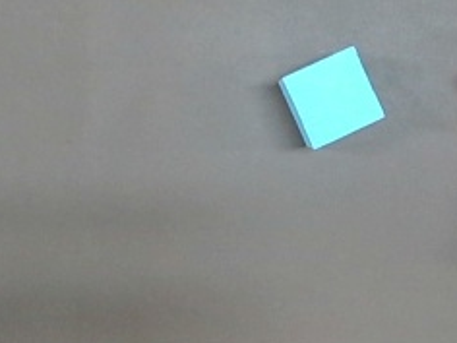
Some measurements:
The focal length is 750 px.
<question>Locate a blue cube and estimate the distance from the camera (cm). Write 'not visible' for anything that's not in the picture.</question>
<answer>[334, 95], 57cm</answer>
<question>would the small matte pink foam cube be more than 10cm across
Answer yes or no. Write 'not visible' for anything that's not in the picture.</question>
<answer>not visible</answer>
